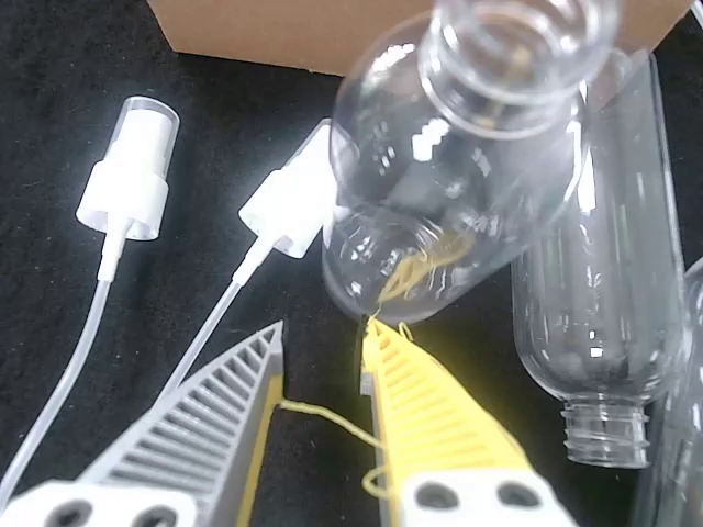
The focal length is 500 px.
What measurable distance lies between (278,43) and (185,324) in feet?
0.341

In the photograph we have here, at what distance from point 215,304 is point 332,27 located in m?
0.101

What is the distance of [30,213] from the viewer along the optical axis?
0.568ft

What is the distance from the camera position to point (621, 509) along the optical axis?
146mm

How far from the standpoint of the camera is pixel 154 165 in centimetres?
16.4

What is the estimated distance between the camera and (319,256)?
16.9 centimetres

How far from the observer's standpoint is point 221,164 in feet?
0.581

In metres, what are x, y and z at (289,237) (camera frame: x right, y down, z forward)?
(-0.017, -0.006, 0.167)

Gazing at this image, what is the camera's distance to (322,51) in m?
0.179

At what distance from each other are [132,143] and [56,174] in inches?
1.46

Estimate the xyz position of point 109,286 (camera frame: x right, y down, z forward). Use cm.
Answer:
(-7.5, 1.0, 16.4)

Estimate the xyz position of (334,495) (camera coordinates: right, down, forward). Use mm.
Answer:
(-1, 73, 151)

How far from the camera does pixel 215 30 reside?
178 millimetres

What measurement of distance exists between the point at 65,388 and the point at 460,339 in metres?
0.126

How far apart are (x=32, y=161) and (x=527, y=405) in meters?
0.185

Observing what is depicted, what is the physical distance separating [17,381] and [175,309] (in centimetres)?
5.5

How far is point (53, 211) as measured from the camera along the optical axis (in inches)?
6.82

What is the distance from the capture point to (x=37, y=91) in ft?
0.606
